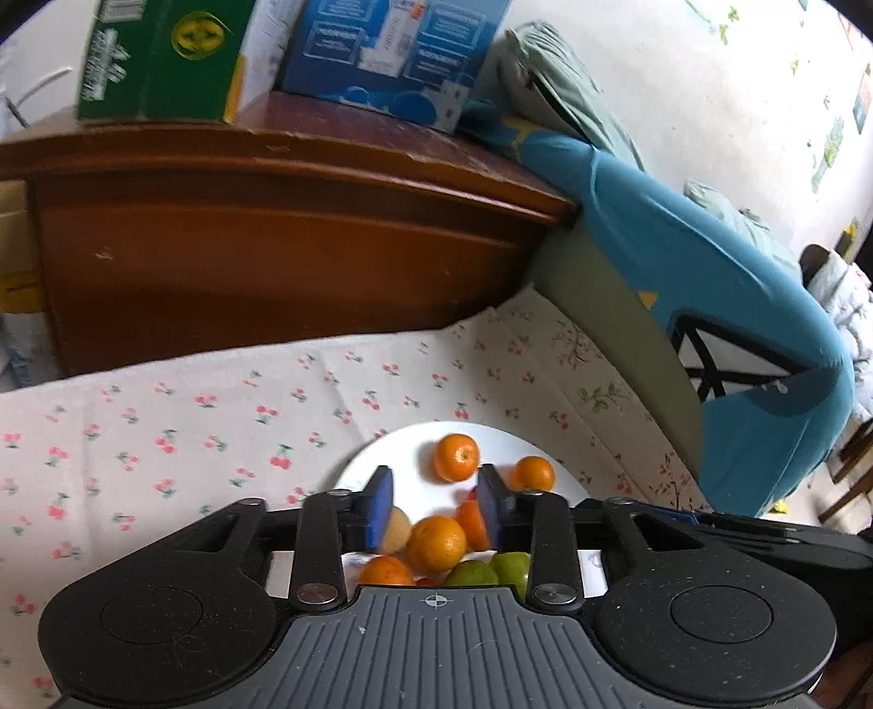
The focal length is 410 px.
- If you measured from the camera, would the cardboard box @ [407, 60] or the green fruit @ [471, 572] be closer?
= green fruit
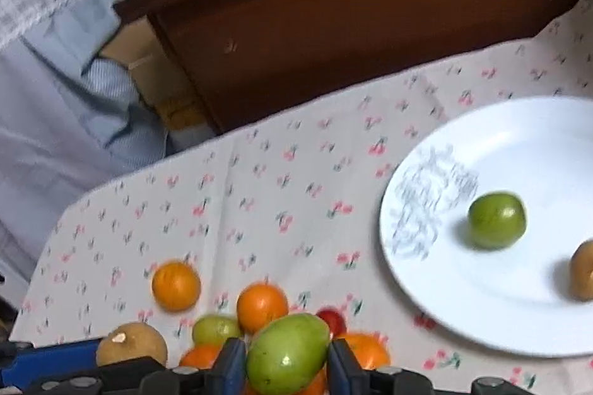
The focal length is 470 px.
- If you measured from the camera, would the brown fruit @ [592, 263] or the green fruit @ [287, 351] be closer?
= green fruit
